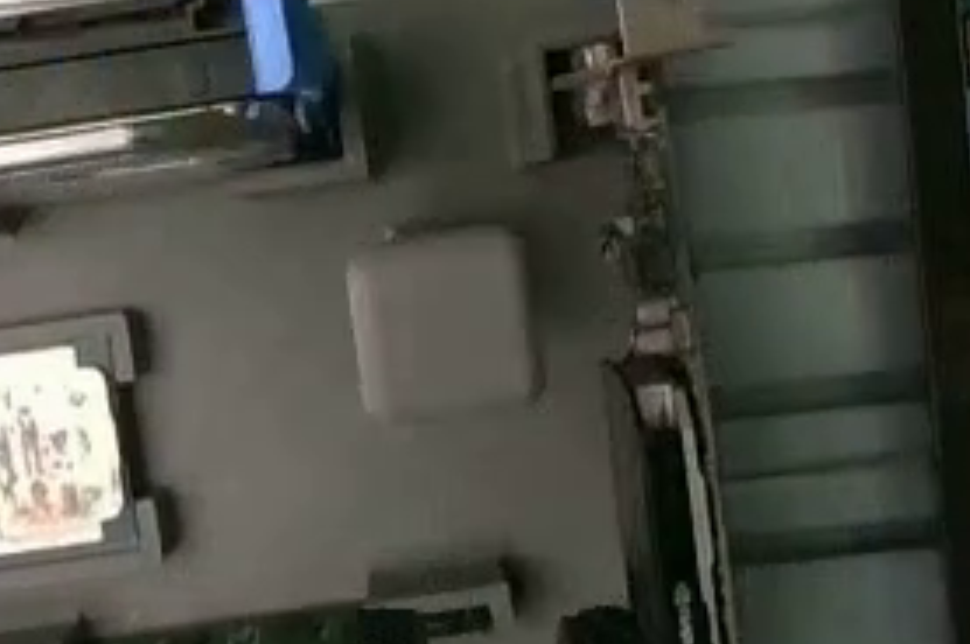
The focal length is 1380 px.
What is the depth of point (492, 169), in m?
0.354
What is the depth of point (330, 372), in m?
0.355
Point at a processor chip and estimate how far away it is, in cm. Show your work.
Position in the image: (29, 425)
Opposite edges: (19, 356), (43, 550)
Size in the image = sqrt((43 - 19)^2 + (550 - 356)^2) = 195 px
Physical size: about 4.9 cm
Distance from the camera = focal length * physical size / size in the image = 1380 * 4.9 / 195 = 34.7 cm
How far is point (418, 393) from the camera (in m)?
0.219
